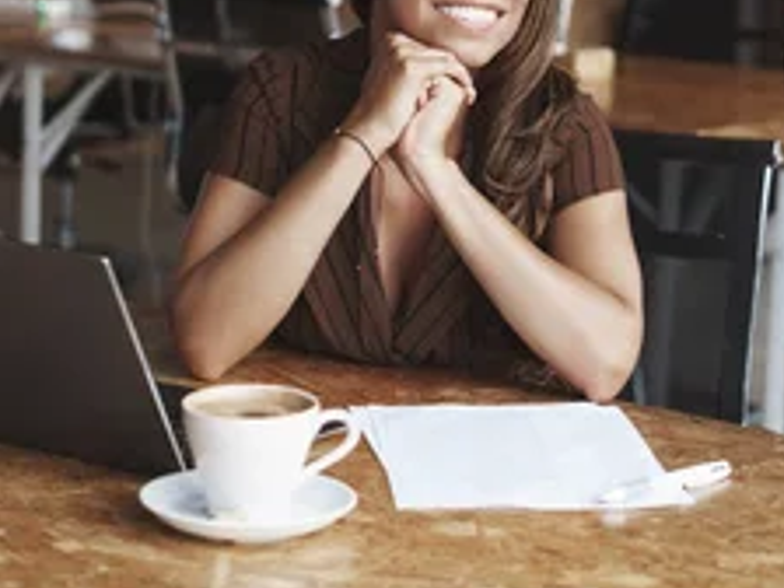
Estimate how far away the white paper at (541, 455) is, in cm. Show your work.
Opposite edges: (374, 455), (657, 457)
True span ≈ 20.8 cm
Apparent span = √((657 − 374)² + (457 − 455)²) = 283 px
Focal length ≈ 2330 px
Distance = focal length × true span ÷ apparent span = 2330 × 20.8 ÷ 283 = 171.3 cm
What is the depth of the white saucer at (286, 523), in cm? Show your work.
Opposite edges: (138, 504), (356, 507)
True span ≈ 13.8 cm
Apparent span = √((356 − 138)² + (507 − 504)²) = 218 px
Distance = focal length × true span ÷ apparent span = 2330 × 13.8 ÷ 218 = 147.5 cm
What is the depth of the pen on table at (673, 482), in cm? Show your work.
Opposite edges: (598, 505), (733, 473)
True span ≈ 9.8 cm
Apparent span = √((733 − 598)² + (505 − 473)²) = 139 px
Distance = focal length × true span ÷ apparent span = 2330 × 9.8 ÷ 139 = 164.3 cm
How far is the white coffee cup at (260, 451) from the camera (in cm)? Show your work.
Opposite edges: (186, 438), (361, 438)
True span ≈ 11.0 cm
Apparent span = 361 − 186 = 175 px
Distance = focal length × true span ÷ apparent span = 2330 × 11.0 ÷ 175 = 146.5 cm
